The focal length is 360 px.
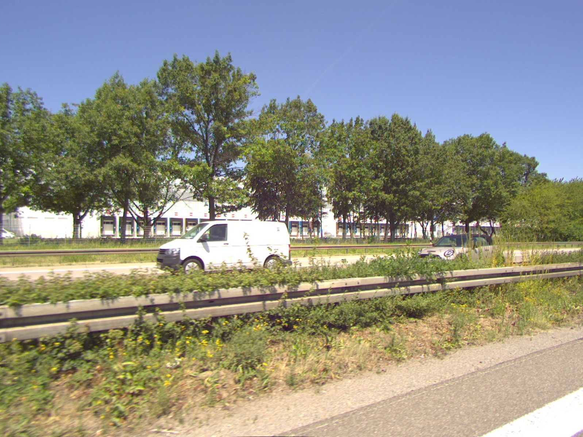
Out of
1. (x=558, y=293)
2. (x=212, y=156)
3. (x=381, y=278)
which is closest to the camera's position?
(x=381, y=278)

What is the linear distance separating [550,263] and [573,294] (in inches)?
40.7

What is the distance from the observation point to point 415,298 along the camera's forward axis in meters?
5.50

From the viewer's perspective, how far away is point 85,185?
34927 mm

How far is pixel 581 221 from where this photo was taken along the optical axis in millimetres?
65333

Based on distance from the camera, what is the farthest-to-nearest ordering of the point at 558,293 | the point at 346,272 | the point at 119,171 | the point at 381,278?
1. the point at 119,171
2. the point at 558,293
3. the point at 381,278
4. the point at 346,272

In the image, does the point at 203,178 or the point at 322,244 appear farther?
the point at 203,178

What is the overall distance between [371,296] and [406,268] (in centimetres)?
81

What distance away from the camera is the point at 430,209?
2506 inches

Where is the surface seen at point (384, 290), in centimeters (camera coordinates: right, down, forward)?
(132, 98, 516)

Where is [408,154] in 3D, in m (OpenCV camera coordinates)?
(18.97, -9.93, 59.37)

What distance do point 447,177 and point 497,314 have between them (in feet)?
168

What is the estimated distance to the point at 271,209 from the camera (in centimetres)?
5191

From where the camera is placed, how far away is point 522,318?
18.5 feet

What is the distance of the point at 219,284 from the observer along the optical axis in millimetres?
3959

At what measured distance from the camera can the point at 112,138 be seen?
29.6 metres

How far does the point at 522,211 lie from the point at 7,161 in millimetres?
68678

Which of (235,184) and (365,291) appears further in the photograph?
(235,184)

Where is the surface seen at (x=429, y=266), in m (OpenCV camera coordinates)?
(2.18, 0.73, 5.80)

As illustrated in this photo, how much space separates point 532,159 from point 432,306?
81670 mm

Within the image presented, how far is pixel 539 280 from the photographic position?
7.76 meters

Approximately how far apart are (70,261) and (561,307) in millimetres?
19910

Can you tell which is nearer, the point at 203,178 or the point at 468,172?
the point at 203,178
